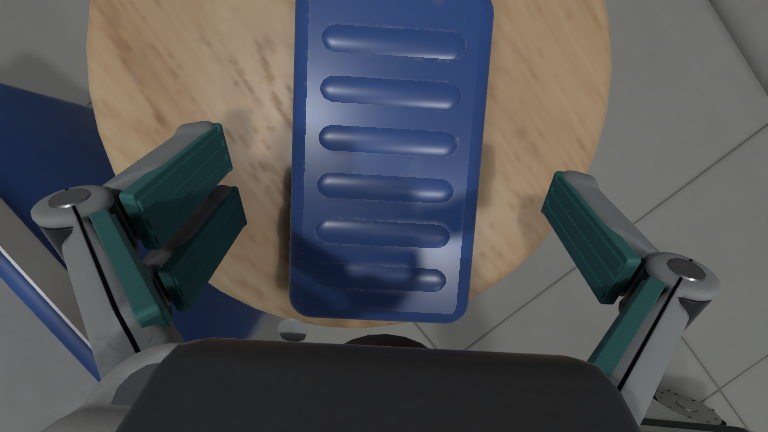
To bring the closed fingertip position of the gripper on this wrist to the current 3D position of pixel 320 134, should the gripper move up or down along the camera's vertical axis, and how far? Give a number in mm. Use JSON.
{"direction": "up", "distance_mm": 25}

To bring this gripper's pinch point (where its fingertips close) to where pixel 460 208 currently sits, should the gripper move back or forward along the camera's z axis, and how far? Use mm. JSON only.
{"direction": "forward", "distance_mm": 29}

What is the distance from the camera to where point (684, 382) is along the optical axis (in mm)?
702

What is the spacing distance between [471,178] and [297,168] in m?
0.08

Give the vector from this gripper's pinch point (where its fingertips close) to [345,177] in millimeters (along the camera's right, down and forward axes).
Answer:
(-20, -5, 26)

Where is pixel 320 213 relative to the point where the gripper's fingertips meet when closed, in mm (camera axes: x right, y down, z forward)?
(-33, 11, 28)

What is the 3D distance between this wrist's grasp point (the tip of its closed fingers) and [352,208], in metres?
0.03

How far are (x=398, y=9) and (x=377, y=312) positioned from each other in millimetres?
140

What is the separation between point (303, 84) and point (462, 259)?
0.11m

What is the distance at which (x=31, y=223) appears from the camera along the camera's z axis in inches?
13.15

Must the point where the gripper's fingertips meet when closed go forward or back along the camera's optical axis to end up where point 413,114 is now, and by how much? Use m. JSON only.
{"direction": "forward", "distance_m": 0.023}

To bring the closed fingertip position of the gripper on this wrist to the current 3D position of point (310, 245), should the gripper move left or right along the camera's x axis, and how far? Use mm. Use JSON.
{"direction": "left", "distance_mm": 38}

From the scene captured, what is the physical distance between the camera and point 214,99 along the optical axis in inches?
7.39

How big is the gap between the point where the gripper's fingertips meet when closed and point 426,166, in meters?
0.03

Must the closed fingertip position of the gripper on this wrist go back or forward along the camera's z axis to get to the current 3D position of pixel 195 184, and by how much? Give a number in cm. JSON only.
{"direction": "back", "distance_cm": 2.7}

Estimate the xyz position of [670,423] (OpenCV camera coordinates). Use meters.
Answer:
(0.474, 0.343, 0.563)

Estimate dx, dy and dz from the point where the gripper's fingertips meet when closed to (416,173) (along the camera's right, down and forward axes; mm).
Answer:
(13, -7, 27)

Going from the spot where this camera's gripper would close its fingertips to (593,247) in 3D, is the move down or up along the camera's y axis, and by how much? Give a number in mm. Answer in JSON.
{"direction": "down", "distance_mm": 22}

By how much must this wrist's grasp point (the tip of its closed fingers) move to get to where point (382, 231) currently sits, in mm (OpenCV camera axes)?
(-3, 20, 29)

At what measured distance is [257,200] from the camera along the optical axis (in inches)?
7.65
